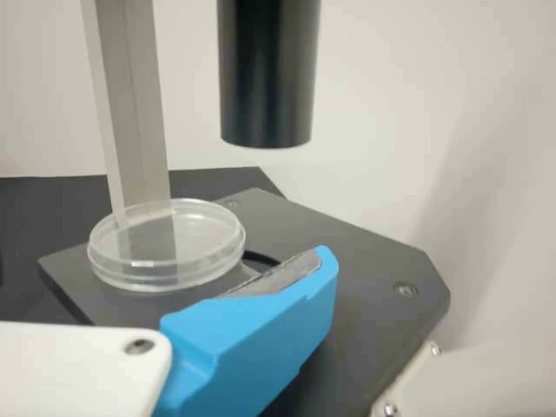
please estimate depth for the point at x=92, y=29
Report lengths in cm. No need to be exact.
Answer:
24
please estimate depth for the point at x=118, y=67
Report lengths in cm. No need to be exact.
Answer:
25
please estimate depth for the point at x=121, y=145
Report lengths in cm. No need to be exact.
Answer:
26
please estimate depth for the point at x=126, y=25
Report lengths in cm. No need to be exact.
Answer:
24
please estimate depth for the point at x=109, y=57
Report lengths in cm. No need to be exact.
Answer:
24
